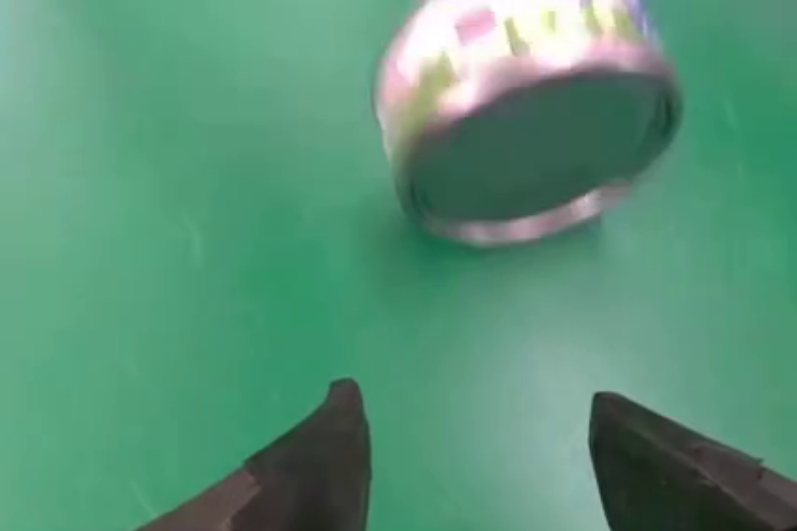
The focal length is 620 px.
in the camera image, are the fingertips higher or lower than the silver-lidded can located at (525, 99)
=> Lower
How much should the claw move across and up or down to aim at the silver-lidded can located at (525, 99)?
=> Right 0.013 m, then up 0.052 m
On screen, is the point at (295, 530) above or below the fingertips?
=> Below
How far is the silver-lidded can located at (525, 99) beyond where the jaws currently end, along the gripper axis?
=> ~0.059 m
